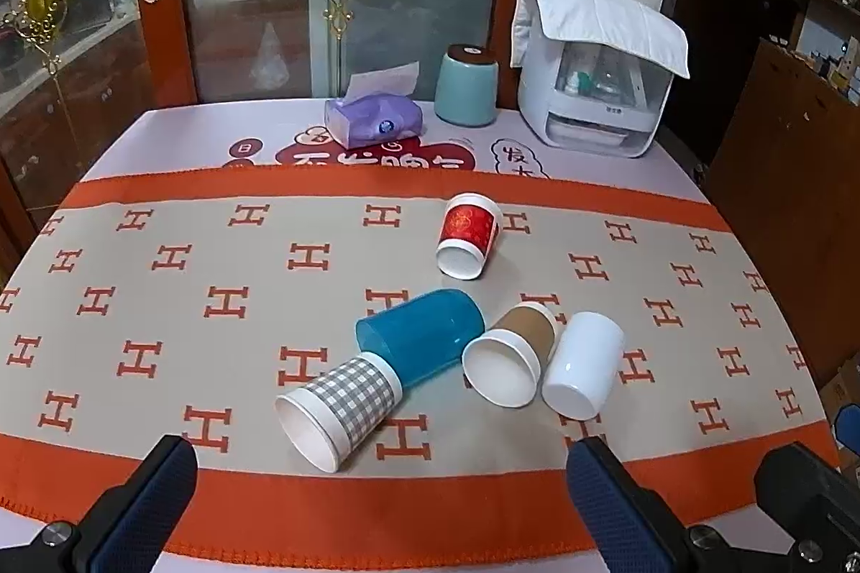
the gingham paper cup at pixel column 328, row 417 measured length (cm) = 10.3
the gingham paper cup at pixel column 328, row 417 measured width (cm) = 5.8
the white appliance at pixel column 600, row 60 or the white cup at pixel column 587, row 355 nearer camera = white cup
